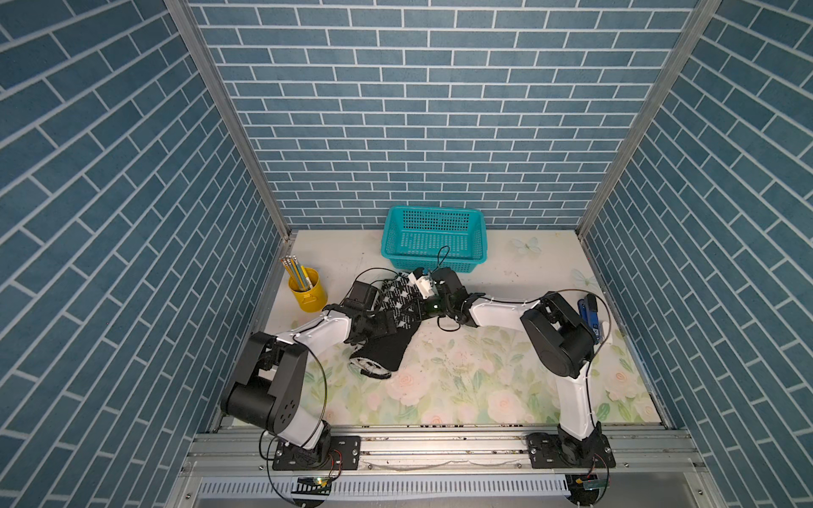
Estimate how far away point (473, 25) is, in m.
0.743
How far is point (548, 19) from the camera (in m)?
0.739
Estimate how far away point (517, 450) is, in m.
0.767
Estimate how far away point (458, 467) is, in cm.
74.1
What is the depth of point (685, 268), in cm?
78.8
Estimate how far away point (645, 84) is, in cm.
85.7
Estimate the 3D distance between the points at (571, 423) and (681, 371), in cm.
40.2
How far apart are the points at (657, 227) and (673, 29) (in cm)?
48.8
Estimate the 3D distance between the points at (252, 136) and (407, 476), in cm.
103.7
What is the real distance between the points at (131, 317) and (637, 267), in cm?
128.0
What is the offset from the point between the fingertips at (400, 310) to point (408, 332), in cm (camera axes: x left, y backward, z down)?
-2.5, 1.4, 6.4
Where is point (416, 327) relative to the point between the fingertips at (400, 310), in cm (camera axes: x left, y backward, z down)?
-4.8, 0.2, 5.2
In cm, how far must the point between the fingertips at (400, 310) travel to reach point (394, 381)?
19.9
